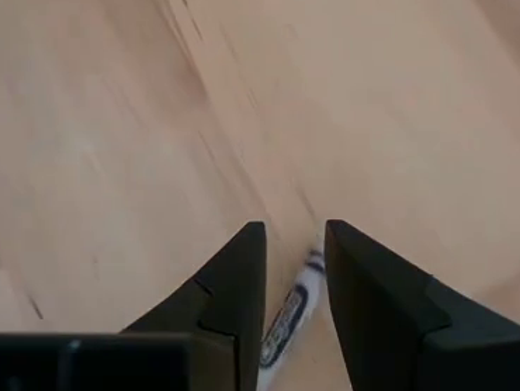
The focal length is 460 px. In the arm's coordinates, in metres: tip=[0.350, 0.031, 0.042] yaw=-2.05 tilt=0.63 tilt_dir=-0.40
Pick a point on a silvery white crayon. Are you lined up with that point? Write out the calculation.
Silvery white crayon: pixel (302, 298)
Going straight down, the gripper lands at: (297, 251)
Error right in the image ≈ 0.002 m
Error up in the image ≈ -0.016 m
Image right, in the arm's axes = (cos(yaw), sin(yaw)) = (cos(-2.05), sin(-2.05)) = (-0.461, -0.887)
Image up, in the arm's axes = (-sin(yaw), cos(yaw)) = (0.887, -0.461)
Move = error right × image right + error up × image up = 0.002 × (-0.461, -0.887) + (-0.016) × (0.887, -0.461) = (-0.015, 0.006) m
New position = tip + move = (0.350, 0.031) + (-0.015, 0.006) = (0.335, 0.037) m
Length of the move = √((-0.015)² + 0.006²) = 0.016 m
Lined up (within 0.02 m)? 0.016 < 0.02, so yes
